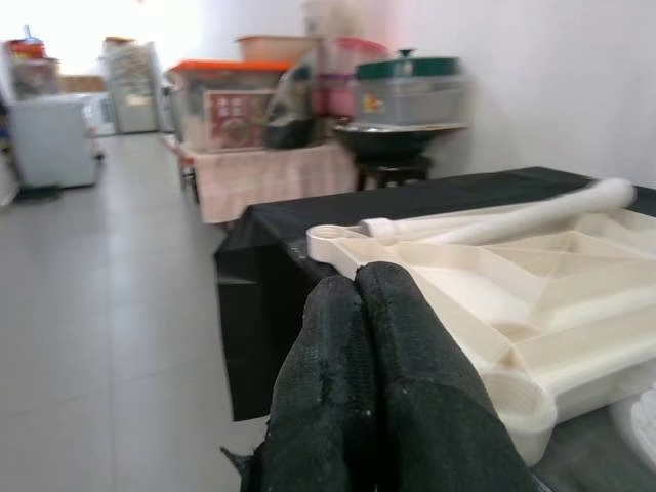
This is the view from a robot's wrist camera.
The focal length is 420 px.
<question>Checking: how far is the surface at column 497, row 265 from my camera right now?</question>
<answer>19.1 inches</answer>
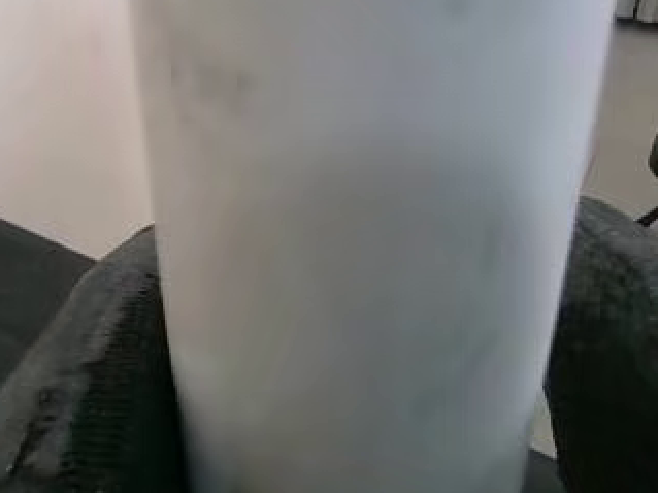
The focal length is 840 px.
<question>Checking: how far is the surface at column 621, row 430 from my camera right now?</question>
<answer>2.7 inches</answer>
